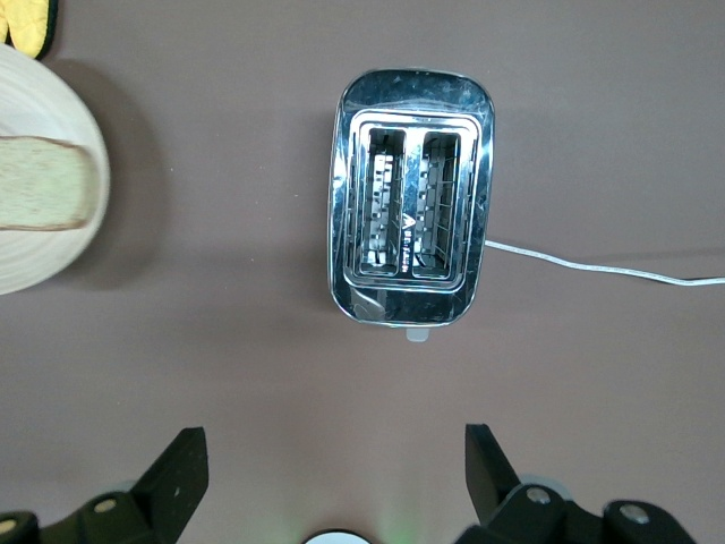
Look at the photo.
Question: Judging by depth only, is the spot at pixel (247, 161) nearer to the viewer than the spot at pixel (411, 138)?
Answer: No

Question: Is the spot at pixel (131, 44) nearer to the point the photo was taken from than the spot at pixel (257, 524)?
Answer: Yes

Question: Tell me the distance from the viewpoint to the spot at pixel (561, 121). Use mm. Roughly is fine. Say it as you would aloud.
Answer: Five hundred seventy-five millimetres

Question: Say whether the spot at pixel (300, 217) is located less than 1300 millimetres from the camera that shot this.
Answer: Yes

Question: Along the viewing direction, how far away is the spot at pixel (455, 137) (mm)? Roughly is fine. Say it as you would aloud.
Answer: Four hundred seventeen millimetres

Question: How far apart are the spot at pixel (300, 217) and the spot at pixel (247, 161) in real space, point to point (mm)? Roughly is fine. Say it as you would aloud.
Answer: One hundred three millimetres

